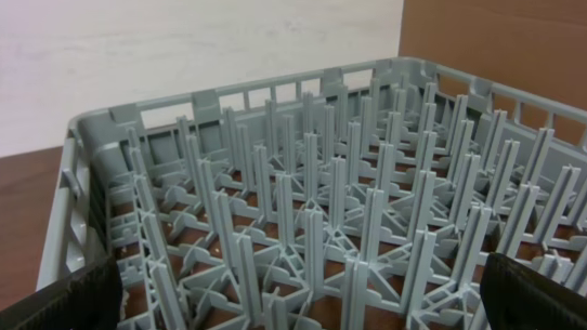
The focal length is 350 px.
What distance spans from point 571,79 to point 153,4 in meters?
0.556

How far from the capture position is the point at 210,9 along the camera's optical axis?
0.540m

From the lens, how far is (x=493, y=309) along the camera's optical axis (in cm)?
8.4

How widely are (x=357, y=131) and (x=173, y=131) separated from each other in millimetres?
231

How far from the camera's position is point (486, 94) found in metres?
0.432

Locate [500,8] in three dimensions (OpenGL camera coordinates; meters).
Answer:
(0.284, 0.215, -0.464)

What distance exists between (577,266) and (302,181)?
0.266 m

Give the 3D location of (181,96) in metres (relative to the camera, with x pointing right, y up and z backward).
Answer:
(-0.137, 0.084, -0.433)

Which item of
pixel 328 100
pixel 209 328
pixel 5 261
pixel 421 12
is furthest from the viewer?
pixel 421 12

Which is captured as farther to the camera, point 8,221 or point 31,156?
point 31,156

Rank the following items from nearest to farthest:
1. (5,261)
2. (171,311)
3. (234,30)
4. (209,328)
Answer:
(171,311), (209,328), (5,261), (234,30)

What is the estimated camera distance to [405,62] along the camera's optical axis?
1.744 feet

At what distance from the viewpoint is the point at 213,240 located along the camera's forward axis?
337 mm

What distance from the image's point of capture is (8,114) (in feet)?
1.646

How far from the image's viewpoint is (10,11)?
45.1cm

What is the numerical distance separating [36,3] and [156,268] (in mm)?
450

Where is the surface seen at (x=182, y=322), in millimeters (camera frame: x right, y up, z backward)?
(-72, -103, -233)

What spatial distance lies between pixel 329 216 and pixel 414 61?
12.50 inches

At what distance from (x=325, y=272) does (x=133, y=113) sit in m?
0.287

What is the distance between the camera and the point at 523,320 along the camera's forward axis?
7.4 centimetres

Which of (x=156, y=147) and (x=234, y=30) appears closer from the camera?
(x=156, y=147)

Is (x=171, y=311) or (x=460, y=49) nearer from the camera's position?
(x=171, y=311)

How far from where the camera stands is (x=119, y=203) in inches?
15.52
